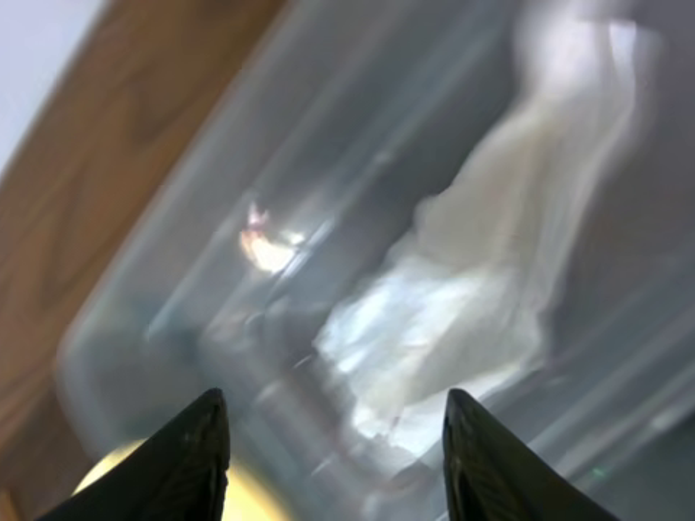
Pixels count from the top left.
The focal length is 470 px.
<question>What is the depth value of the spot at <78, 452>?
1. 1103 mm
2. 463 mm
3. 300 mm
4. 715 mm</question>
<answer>3</answer>
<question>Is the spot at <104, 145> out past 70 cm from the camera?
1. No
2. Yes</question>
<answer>1</answer>
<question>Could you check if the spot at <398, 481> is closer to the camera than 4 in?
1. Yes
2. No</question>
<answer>2</answer>
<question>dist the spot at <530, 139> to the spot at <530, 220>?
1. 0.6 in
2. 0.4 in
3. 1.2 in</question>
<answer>3</answer>
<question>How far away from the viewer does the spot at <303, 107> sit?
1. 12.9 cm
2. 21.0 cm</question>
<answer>2</answer>
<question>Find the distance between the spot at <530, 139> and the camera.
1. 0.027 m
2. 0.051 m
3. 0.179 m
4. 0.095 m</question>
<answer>3</answer>
